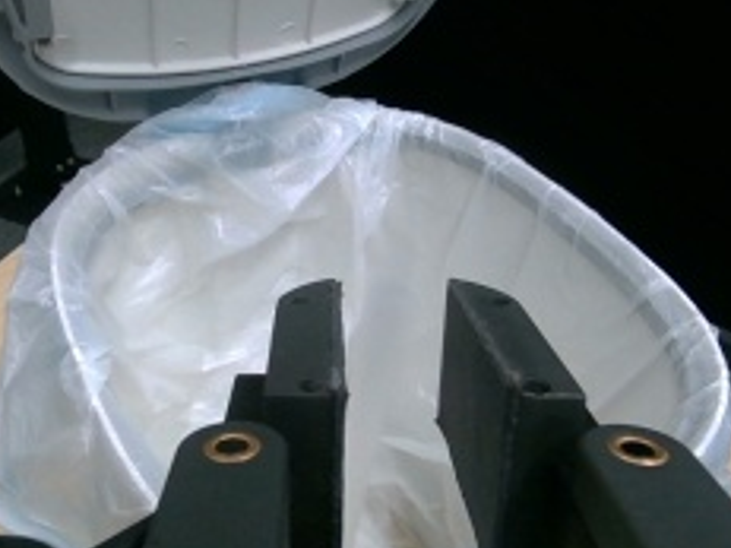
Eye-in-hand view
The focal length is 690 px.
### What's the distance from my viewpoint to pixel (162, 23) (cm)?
Roughly 24.5 cm

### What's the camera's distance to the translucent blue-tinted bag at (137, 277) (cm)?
Roughly 27.2 cm

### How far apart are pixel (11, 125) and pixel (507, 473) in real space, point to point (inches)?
Roughly 65.5 in

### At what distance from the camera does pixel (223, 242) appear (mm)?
Roughly 283 mm

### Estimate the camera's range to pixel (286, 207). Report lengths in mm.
Roughly 275 mm

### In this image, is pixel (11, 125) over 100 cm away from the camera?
Yes

